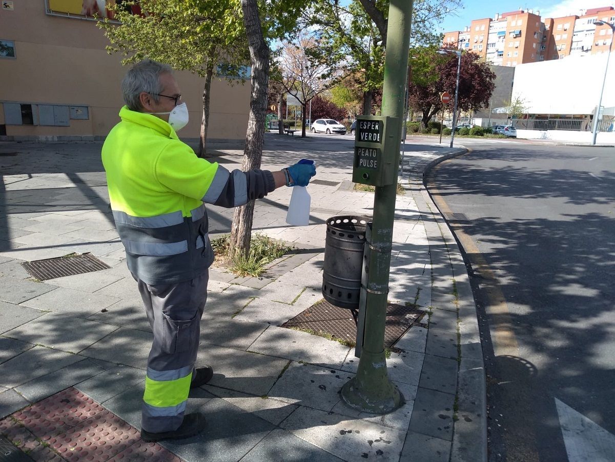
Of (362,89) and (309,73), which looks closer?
(362,89)

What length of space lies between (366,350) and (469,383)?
905mm

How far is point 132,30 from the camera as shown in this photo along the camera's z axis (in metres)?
13.0

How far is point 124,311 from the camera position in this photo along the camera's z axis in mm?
4082

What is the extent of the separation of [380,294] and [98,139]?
20.3 meters

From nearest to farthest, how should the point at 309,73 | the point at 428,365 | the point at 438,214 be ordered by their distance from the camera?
1. the point at 428,365
2. the point at 438,214
3. the point at 309,73

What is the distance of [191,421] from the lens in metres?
2.63

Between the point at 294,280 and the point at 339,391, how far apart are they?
2.12 m

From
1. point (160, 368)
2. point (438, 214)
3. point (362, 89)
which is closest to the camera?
point (160, 368)

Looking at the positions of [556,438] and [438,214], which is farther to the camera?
[438,214]

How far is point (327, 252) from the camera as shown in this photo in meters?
3.12

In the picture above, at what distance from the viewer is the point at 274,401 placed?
9.66 ft

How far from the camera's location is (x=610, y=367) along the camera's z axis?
3.74 metres

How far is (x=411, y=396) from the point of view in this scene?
306cm

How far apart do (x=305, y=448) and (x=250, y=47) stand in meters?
4.28

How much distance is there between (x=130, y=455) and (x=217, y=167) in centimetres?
158

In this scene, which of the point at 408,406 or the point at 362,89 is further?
the point at 362,89

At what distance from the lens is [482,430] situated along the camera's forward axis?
9.12ft

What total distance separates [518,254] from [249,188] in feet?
17.8

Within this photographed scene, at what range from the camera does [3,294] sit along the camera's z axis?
429 centimetres

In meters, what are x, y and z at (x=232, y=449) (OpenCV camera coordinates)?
(-0.41, 1.19, 2.51)

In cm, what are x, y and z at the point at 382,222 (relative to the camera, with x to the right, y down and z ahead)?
(44, -5, 271)

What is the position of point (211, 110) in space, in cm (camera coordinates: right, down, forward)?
(-475, -594, 2273)
